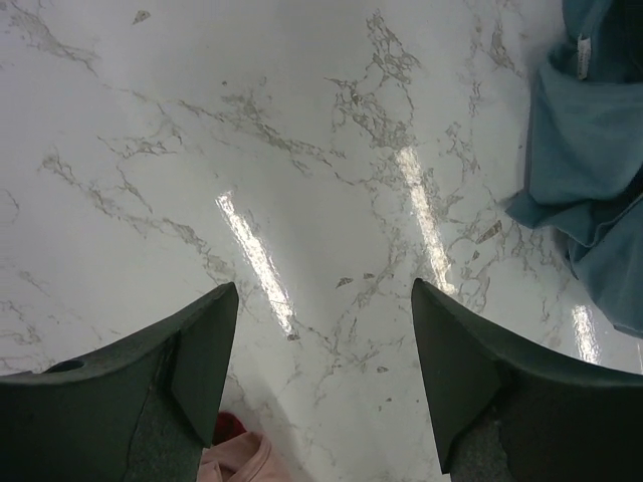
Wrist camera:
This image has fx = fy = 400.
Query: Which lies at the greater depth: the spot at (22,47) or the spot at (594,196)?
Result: the spot at (594,196)
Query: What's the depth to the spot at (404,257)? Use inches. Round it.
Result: 12 inches
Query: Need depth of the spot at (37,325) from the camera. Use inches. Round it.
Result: 11 inches
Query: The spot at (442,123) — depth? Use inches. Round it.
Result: 11 inches
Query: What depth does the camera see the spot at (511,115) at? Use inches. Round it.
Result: 12 inches
